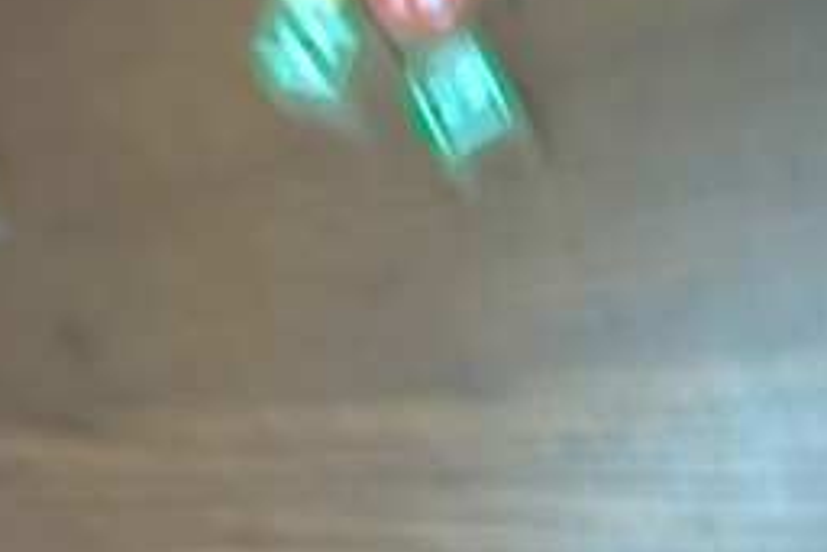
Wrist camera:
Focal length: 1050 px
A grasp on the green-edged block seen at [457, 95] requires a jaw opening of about 2.9 cm.
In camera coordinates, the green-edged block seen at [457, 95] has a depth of 30.7 cm.
